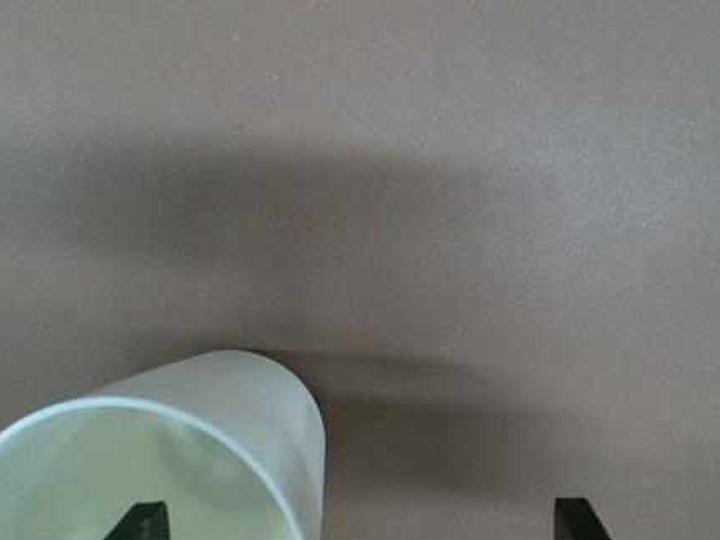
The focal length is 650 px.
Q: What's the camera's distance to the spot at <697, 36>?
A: About 7.0 inches.
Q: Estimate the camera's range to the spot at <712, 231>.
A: About 7.2 inches.
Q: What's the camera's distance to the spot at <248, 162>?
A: About 7.7 inches.
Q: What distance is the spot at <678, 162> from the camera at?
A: About 7.2 inches.
